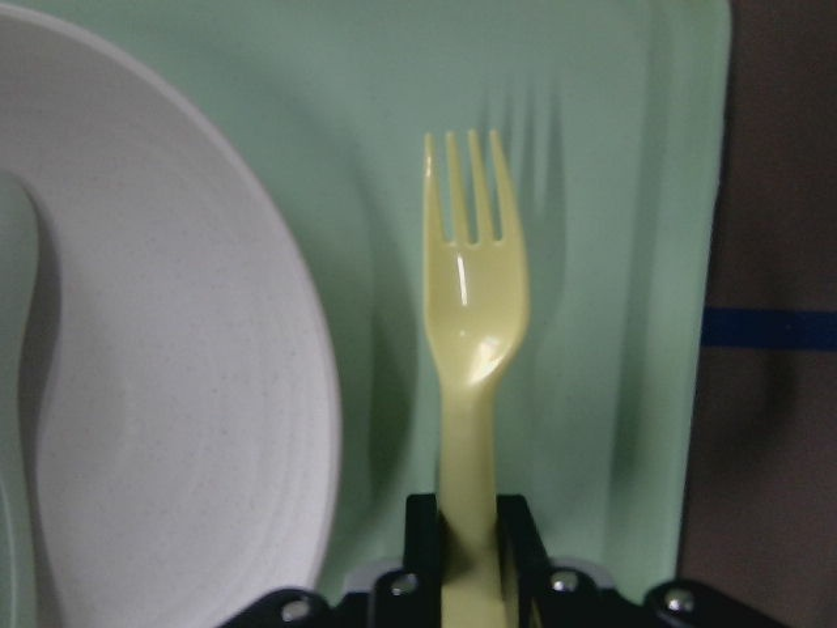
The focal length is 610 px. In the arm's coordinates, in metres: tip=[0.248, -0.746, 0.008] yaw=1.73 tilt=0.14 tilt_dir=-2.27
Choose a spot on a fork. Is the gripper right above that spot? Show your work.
Fork: at (475, 275)
Where the gripper would land: (466, 534)
Gap right in the picture ≈ 0.004 m
Gap up in the picture ≈ 0.067 m
Picture right, in the arm's axes = (cos(yaw), sin(yaw)) = (cos(1.73), sin(1.73)) = (-0.159, 0.987)
Picture up, in the arm's axes = (-sin(yaw), cos(yaw)) = (-0.987, -0.159)
Move = gap right × picture right + gap up × picture up = 0.004 × (-0.159, 0.987) + 0.067 × (-0.987, -0.159) = (-0.067, -0.007) m
New position = tip + move = (0.248, -0.746) + (-0.067, -0.007) = (0.181, -0.753) m
Distance to move = √((-0.067)² + (-0.007)²) = 0.067 m
Lined up (within 0.02 m)? 0.067 ≥ 0.02, so no
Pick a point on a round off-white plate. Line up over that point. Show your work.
Round off-white plate: at (178, 382)
Where the gripper would land: (466, 534)
Gap right in the picture ≈ -0.077 m
Gap up in the picture ≈ 0.041 m
Picture right, in the arm's axes = (cos(yaw), sin(yaw)) = (cos(1.73), sin(1.73)) = (-0.159, 0.987)
Picture up, in the arm's axes = (-sin(yaw), cos(yaw)) = (-0.987, -0.159)
Move = gap right × picture right + gap up × picture up = -0.077 × (-0.159, 0.987) + 0.041 × (-0.987, -0.159) = (-0.028, -0.083) m
New position = tip + move = (0.248, -0.746) + (-0.028, -0.083) = (0.220, -0.829) m
Distance to move = √((-0.028)² + (-0.083)²) = 0.088 m
Lined up before the move (within 0.02 m)? 0.088 ≥ 0.02, so no
